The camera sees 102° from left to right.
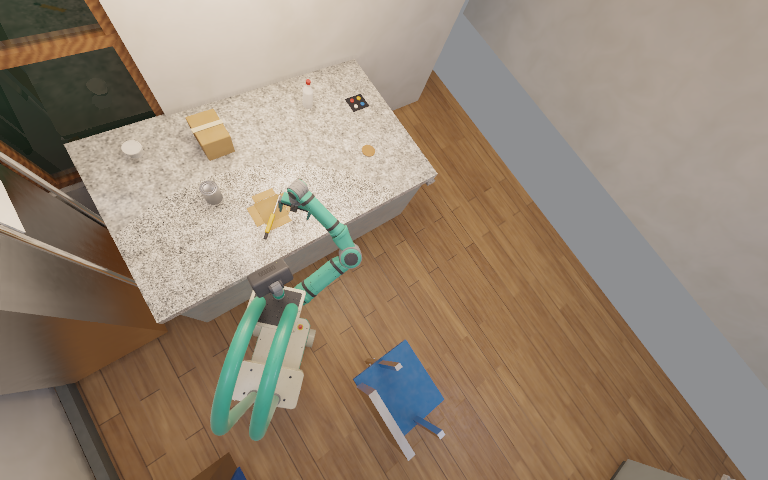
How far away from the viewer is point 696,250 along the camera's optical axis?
11.887ft

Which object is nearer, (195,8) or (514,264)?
(195,8)

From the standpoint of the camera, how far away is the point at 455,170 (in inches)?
142.64

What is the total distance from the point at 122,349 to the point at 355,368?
1682 millimetres

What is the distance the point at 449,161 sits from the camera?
3.64 meters

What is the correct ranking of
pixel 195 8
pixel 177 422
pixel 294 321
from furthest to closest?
pixel 177 422 > pixel 195 8 > pixel 294 321

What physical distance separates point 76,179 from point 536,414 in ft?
13.49

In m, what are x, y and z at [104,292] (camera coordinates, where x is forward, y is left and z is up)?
(1.829, 1.627, -0.306)

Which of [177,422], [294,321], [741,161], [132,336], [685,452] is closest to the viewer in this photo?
[294,321]

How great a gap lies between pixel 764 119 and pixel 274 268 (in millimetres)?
4213

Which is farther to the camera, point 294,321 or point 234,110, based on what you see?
point 234,110

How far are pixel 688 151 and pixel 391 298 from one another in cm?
343.7

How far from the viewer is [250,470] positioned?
7.506 ft

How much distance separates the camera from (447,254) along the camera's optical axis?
3249 millimetres

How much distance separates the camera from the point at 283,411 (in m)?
2.46

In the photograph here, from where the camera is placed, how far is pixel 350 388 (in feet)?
8.61

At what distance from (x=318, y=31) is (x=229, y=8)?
617 mm

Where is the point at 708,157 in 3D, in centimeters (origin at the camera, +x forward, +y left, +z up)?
(315.9, -326.3, 83.0)

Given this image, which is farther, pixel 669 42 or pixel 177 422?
pixel 669 42

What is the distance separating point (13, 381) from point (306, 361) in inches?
64.18

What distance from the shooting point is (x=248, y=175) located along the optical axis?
2.02 meters

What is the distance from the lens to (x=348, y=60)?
2.54 meters

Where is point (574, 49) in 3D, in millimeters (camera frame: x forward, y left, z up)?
(3654, -2216, 2216)
